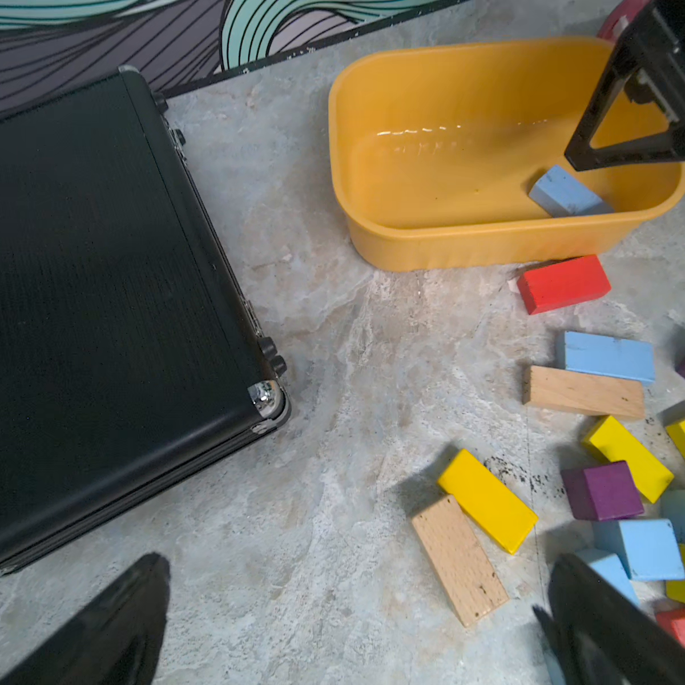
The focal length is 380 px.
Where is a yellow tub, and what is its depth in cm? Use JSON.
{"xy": [454, 122], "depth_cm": 35.1}
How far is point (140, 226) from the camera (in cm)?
25.9
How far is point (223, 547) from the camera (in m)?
0.254
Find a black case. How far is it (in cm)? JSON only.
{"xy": [85, 365], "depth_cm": 22.8}
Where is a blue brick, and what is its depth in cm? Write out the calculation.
Location: (599, 355)
Edge pixels: (557, 346), (654, 365)
Apparent size = sqrt((654 - 557)^2 + (365 - 346)^2) = 99 px
Real size: about 6.6 cm
Depth = focal length * real size / apparent size = 380 * 6.6 / 99 = 25.3 cm
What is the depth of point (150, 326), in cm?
23.5
